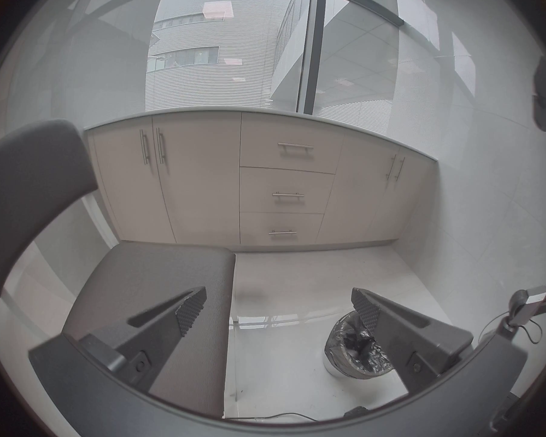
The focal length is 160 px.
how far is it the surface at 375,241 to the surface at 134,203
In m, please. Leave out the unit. 1.518
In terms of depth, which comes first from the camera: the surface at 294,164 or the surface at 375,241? surface at 294,164
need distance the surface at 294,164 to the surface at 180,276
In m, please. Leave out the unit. 0.573
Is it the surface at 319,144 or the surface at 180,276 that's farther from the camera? surface at 319,144
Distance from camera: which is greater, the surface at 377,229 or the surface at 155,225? surface at 377,229
